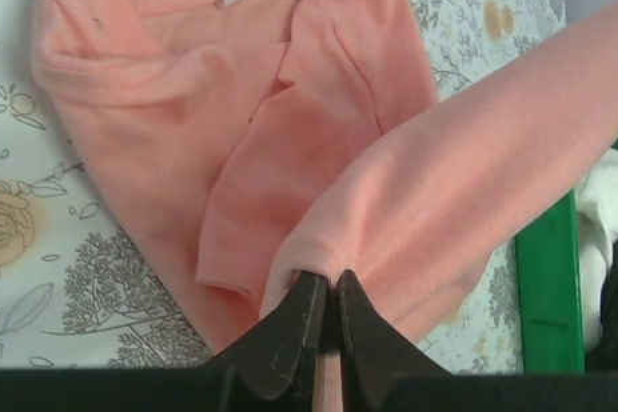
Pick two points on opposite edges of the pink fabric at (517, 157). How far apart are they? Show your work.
Physical size ≈ 5.2 cm
Edge pixels: (454, 97), (559, 197)
Size in pixels = √((559 − 454)² + (197 − 97)²) = 145 px
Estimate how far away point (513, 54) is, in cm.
53.2
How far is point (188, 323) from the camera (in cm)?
23.4
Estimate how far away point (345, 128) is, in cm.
28.1
